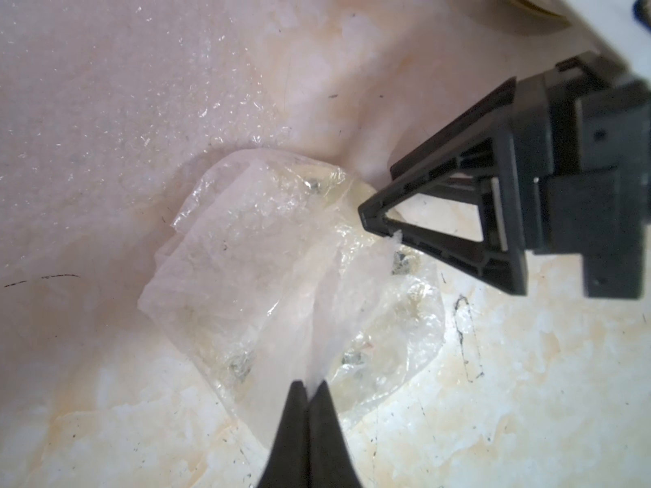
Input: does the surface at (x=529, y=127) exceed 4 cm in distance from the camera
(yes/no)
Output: Yes
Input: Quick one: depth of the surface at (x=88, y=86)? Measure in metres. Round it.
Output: 0.17
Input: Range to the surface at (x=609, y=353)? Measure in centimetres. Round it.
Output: 21
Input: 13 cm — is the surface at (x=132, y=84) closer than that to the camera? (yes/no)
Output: No
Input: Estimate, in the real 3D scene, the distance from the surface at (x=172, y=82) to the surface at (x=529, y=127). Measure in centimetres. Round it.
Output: 20
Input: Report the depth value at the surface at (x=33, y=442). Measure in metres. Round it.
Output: 0.16
